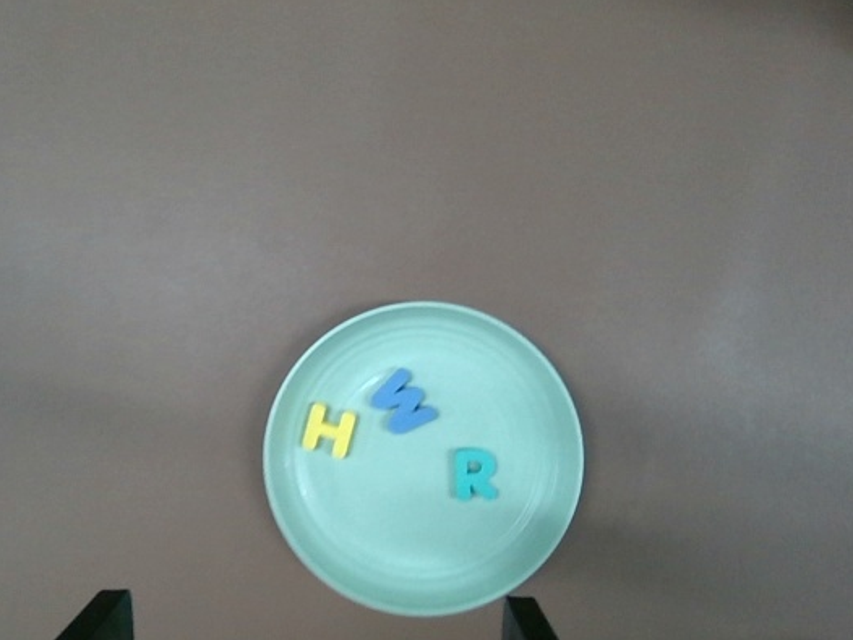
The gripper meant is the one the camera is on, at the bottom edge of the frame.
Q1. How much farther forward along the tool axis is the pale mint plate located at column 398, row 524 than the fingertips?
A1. Approx. 25.2 centimeters

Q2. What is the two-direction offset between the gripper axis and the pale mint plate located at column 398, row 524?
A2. 3.6 centimeters to the right / 5.0 centimeters down

